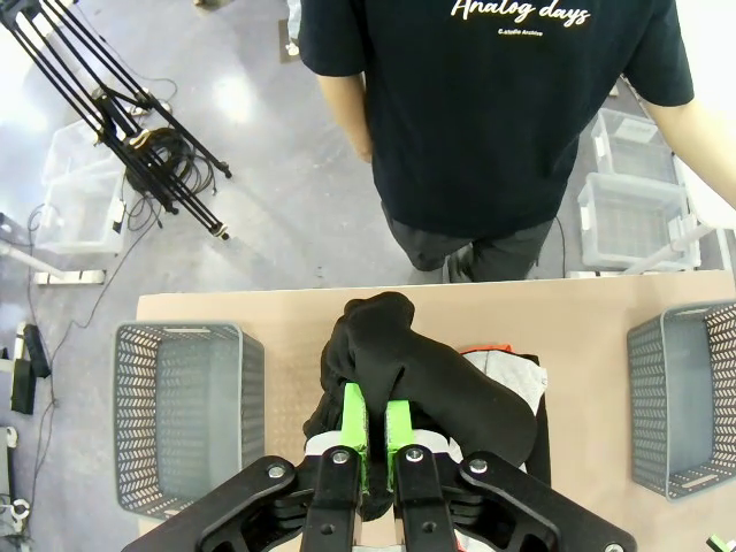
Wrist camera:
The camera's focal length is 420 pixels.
[request] From pixel [529, 211], how far is the grey basket at [184, 426]? No need to be exact.
[reply] The Euclidean distance from pixel [529, 211] to the grey basket at [184, 426] measures 0.70 meters.
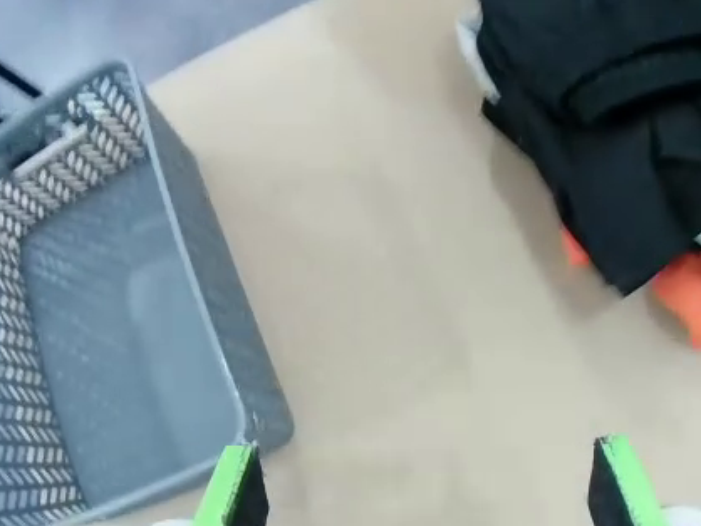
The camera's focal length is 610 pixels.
[request] From the black bottoms at [641, 82], how far is pixel [446, 332]? No need to be exact.
[reply] The Euclidean distance from the black bottoms at [641, 82] to pixel [446, 332] measures 0.22 meters.
